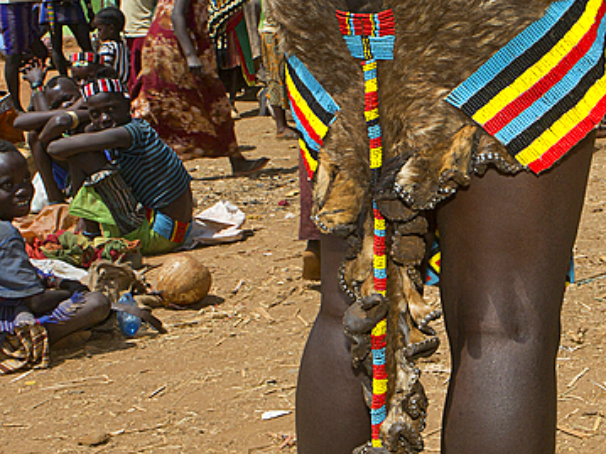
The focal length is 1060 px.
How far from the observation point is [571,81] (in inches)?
66.3

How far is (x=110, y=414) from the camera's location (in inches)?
158

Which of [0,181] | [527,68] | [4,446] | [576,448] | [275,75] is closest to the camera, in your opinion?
[527,68]

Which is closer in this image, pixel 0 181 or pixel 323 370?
pixel 323 370

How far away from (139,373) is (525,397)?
115 inches

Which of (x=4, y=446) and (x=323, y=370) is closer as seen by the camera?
(x=323, y=370)

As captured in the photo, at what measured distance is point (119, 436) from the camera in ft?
12.4

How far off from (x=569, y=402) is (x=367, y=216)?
1.89 metres

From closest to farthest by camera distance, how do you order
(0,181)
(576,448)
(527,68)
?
(527,68) < (576,448) < (0,181)

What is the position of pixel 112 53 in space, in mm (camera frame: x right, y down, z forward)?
(-1646, -1541, 9812)

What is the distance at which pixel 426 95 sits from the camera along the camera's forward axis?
1721 millimetres

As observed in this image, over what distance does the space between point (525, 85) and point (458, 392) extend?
527mm

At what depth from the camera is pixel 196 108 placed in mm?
8828

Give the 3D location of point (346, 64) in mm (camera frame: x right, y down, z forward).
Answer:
(78, -277, 1826)

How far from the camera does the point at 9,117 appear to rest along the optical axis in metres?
8.57

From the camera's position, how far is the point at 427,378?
3881 mm

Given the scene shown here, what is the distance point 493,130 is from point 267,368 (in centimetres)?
269

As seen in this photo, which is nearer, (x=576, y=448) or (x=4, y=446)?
(x=576, y=448)

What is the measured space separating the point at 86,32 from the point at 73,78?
5.55 meters

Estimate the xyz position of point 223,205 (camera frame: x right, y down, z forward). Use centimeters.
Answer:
(-48, -14, 694)

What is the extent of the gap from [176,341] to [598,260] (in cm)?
203

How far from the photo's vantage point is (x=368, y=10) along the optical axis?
1723 mm

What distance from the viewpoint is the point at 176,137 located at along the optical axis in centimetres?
897
